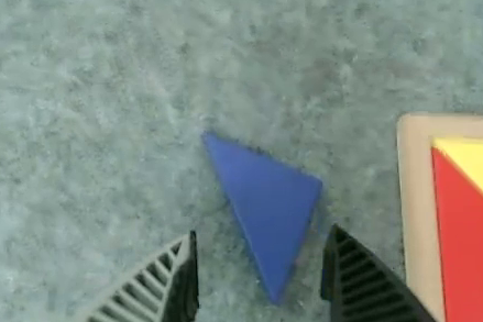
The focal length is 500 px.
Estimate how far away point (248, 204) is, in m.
0.176
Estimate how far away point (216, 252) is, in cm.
18.0
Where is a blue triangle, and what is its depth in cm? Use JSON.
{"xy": [267, 206], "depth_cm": 17.7}
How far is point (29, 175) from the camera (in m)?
0.175
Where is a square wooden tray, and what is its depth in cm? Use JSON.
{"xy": [414, 224], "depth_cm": 19.0}
